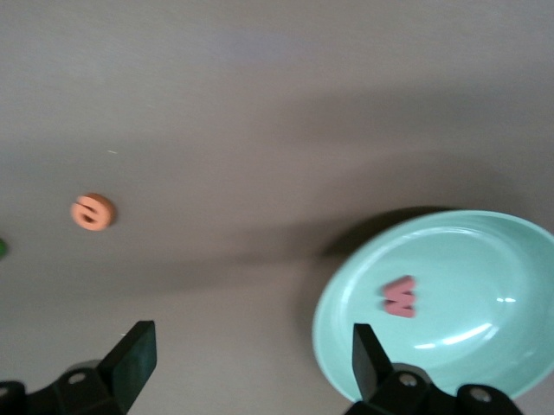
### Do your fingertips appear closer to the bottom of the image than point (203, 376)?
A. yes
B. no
B

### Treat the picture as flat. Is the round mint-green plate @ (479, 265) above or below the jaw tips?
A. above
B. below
A

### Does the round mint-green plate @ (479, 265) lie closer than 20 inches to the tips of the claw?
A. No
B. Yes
B

